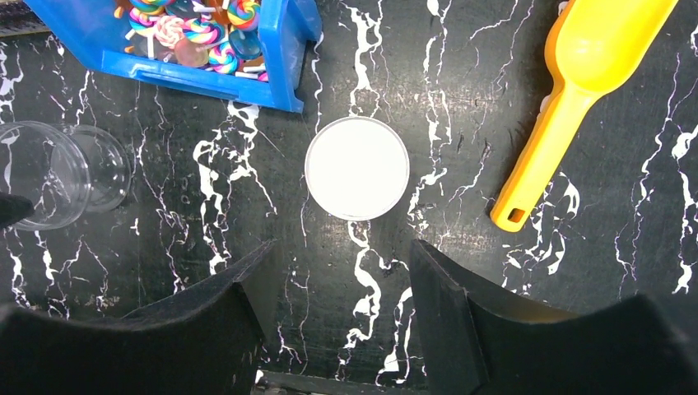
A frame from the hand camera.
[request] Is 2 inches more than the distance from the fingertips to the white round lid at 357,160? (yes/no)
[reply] no
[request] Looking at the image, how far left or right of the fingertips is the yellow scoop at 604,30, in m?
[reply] right by 0.176 meters
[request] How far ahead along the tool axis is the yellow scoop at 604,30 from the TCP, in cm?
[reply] 15.8 centimeters
